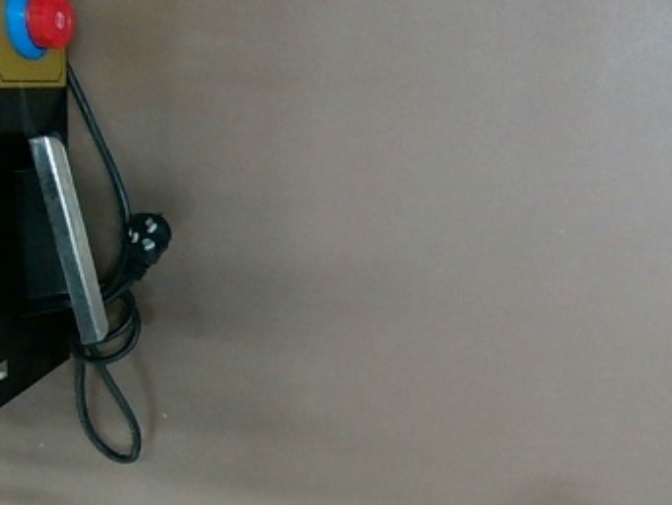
Give an estimate of the distance between the spot at (381, 445) and the spot at (173, 351). Report lengths in cm. Digits only.
Answer: 19.6
From this vantage point, how far off is the spot at (173, 351) in cm? Digits only.
Answer: 67.8
Give the depth of the spot at (426, 333) relative to the camera. Report lengths in cm. Digits only.
Answer: 63.3
Please report the distance between the lens and the spot at (618, 212). Report lengths in cm. Digits only.
Answer: 58.3
Tell me how far into the scene the spot at (381, 445) sits, measured from the camera. Report lengths in cm. Digits only.
Answer: 66.0
Depth to the spot at (449, 130), please. Report lengths in cm. Digits only.
Answer: 59.4
